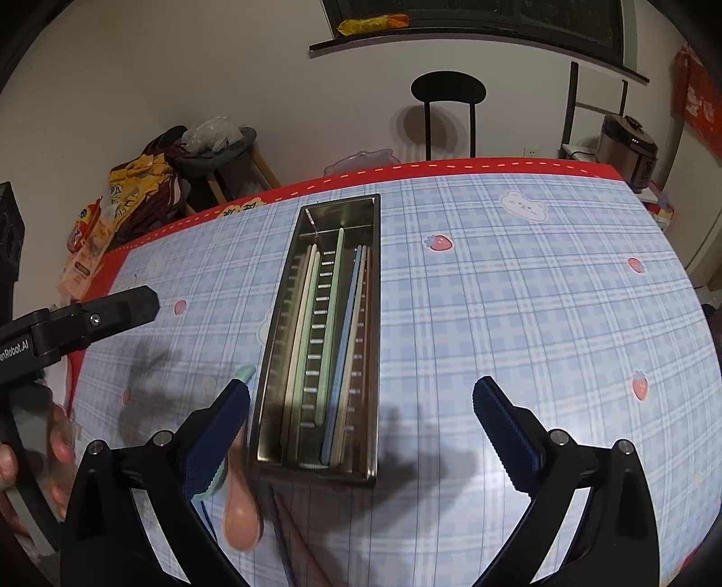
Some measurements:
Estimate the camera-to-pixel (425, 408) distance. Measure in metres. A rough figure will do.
0.21

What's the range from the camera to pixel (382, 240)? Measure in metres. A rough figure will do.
0.32

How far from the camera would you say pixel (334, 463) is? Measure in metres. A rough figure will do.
0.19

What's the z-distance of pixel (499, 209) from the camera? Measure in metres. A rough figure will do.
0.31

